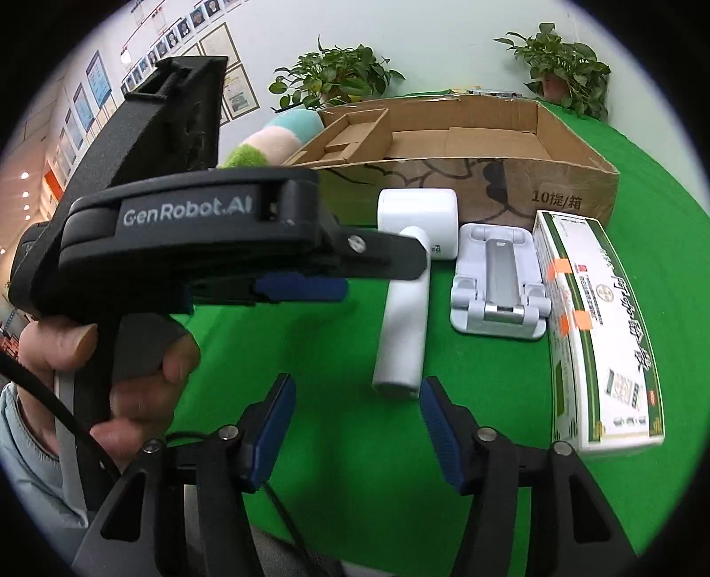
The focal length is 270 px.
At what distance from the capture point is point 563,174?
13.8 centimetres

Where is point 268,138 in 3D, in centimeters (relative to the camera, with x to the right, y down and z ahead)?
(-10.5, -19.7, 26.4)

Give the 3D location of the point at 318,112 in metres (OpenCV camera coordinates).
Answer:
(-0.080, -0.400, 0.455)

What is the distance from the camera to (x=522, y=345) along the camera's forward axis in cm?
14.2

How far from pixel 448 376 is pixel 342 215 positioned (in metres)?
0.174

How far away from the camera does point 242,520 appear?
43 mm

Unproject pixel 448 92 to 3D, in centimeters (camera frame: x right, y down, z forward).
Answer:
(36.2, -85.0, 79.0)

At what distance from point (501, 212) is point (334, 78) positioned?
953 mm

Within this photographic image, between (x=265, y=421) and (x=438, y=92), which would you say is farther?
(x=438, y=92)

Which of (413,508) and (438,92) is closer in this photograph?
(413,508)

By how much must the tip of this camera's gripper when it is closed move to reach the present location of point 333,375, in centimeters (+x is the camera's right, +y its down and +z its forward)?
(-1.6, 0.6, 3.4)

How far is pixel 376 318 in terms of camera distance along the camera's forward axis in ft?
0.601

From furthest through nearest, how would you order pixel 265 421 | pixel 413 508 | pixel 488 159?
pixel 488 159, pixel 413 508, pixel 265 421

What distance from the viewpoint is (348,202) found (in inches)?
9.10

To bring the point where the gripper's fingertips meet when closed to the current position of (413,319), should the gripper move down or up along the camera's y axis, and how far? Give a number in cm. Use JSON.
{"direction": "up", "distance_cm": 3.0}

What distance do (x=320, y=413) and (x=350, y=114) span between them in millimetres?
452

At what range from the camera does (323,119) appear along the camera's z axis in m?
0.468

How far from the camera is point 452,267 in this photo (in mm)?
191

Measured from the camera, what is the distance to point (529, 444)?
10.6cm

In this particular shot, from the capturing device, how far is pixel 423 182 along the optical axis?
0.192m

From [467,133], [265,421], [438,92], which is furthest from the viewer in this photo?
[438,92]

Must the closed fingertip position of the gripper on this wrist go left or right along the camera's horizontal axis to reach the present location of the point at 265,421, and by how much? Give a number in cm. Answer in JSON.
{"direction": "left", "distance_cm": 3.1}

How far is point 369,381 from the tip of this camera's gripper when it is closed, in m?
0.027

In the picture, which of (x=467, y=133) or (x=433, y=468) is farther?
(x=467, y=133)

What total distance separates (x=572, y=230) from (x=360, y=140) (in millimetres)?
232

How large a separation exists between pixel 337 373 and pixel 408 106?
486mm

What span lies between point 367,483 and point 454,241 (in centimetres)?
15.6
